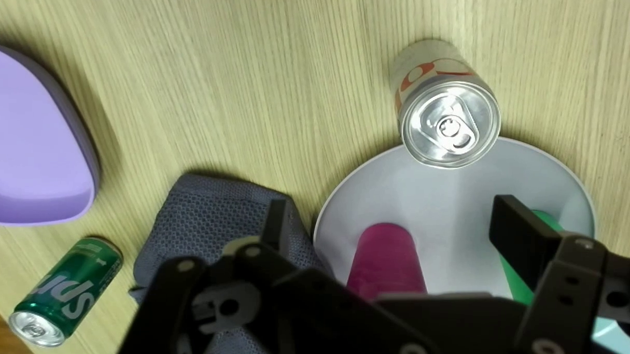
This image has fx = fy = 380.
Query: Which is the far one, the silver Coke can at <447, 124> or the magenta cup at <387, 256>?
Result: the magenta cup
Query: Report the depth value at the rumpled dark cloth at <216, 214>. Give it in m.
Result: 0.376 m
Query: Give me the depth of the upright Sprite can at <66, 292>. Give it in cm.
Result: 38.3 cm
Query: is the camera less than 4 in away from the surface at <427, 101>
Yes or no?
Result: no
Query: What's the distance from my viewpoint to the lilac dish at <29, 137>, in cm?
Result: 38.2 cm
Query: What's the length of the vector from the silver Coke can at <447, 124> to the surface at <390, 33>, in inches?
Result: 4.7 in
